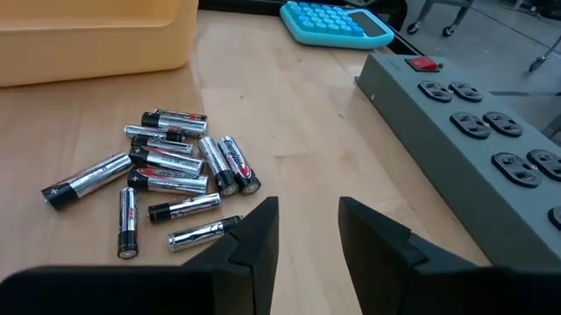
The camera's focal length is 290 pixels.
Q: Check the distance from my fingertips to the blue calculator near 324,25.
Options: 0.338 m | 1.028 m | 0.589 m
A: 0.338 m
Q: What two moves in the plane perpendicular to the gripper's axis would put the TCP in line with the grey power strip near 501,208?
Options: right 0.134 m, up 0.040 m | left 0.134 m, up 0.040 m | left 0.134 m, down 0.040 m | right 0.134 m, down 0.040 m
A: right 0.134 m, down 0.040 m
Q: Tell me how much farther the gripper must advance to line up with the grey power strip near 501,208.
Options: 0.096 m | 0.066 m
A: 0.066 m
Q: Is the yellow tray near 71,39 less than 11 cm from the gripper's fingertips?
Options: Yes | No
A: No
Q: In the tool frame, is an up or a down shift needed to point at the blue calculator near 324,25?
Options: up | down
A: up
